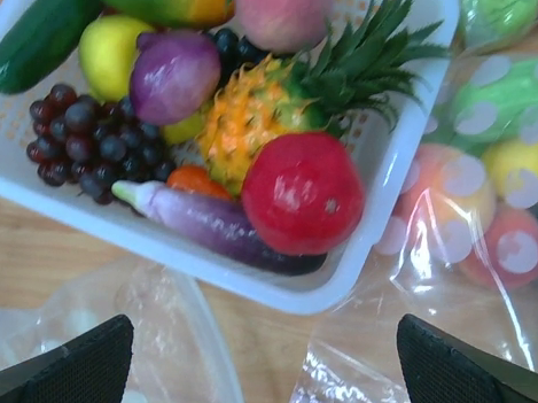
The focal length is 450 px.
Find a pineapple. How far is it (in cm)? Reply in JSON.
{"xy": [291, 94], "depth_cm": 30.0}
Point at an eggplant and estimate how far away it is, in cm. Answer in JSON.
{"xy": [212, 221], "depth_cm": 32.9}
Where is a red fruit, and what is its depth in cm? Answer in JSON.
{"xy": [302, 188], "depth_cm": 24.7}
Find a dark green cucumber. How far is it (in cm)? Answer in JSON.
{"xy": [45, 36], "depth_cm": 34.5}
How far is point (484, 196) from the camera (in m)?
0.269
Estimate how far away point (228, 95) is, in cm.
32.0
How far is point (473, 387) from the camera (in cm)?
9.8
